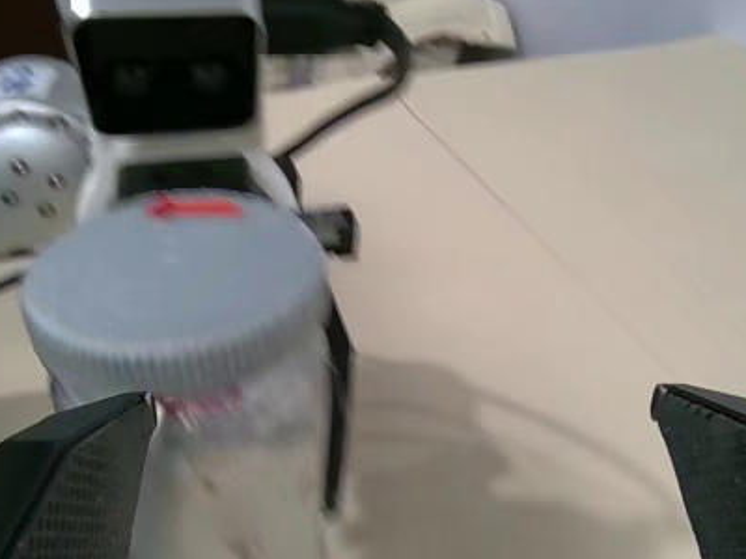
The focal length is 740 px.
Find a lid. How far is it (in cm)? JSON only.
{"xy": [178, 295], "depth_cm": 11.2}
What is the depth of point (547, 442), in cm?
35.0
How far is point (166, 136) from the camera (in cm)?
18.4
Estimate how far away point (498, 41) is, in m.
1.07
